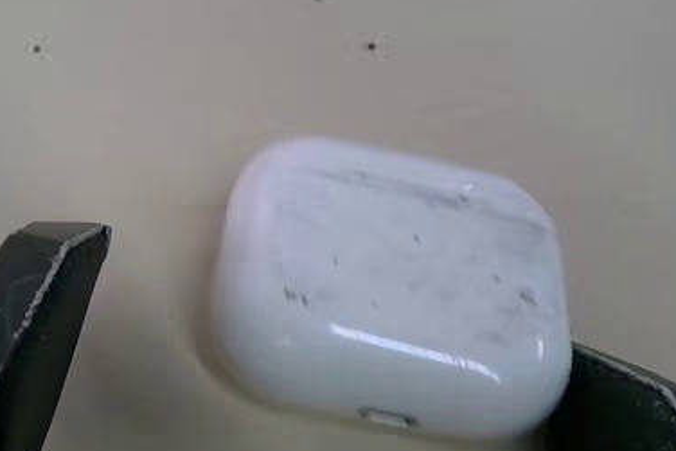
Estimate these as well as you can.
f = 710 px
The earbud case measures 4.6 cm across.
